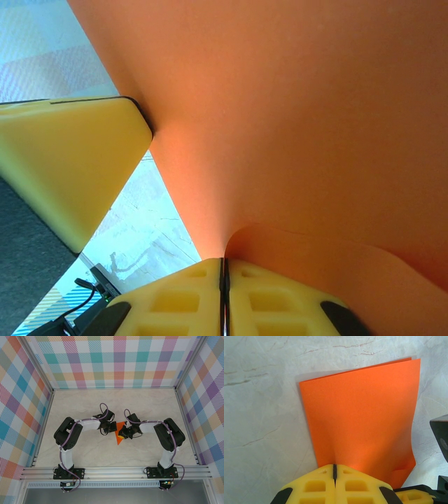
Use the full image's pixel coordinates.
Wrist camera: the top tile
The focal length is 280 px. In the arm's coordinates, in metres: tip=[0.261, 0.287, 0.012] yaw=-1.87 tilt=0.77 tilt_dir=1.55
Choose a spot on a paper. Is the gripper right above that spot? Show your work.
Paper: pixel (294, 125)
Where the gripper would land: (231, 266)
Error right in the picture ≈ 0.016 m
Error up in the picture ≈ 0.061 m
Picture right, in the arm's axes = (cos(yaw), sin(yaw)) = (cos(-1.87), sin(-1.87)) = (-0.295, -0.956)
Picture up, in the arm's axes = (-sin(yaw), cos(yaw)) = (0.956, -0.295)
Move = error right · picture right + error up · picture up = 0.016 · (-0.295, -0.956) + 0.061 · (0.956, -0.295) = (0.054, -0.033) m
Target = tip + move = (0.261, 0.287) + (0.054, -0.033) = (0.315, 0.254) m
Distance to move = √(0.054² + (-0.033)²) = 0.063 m
Lined up (within 0.02 m)? 0.063 ≥ 0.02, so no
